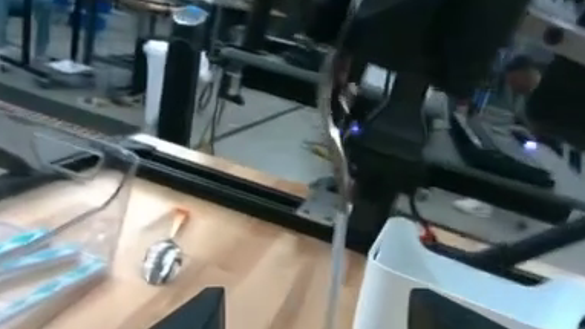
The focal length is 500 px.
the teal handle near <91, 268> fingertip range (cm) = 37
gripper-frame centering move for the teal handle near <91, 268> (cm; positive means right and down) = -17, 13
